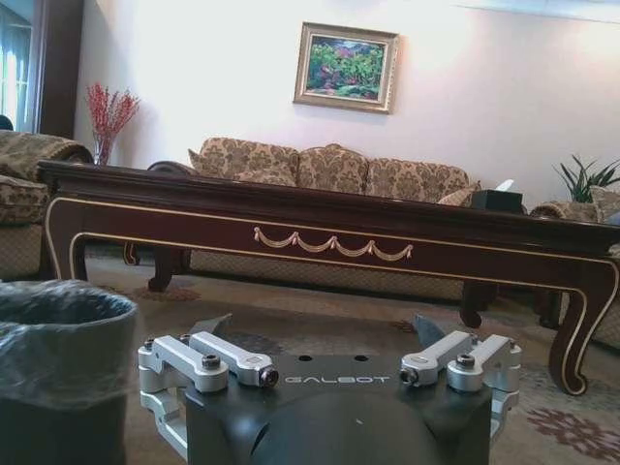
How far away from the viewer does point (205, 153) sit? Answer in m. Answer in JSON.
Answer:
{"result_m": 2.825}
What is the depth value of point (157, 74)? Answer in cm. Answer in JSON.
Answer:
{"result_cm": 311.4}
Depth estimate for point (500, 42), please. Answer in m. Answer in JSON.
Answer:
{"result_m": 3.092}
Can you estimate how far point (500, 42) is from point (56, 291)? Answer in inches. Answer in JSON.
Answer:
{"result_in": 141.7}
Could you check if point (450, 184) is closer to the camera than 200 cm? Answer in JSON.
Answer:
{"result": false}
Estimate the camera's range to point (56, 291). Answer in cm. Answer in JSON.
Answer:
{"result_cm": 63.3}
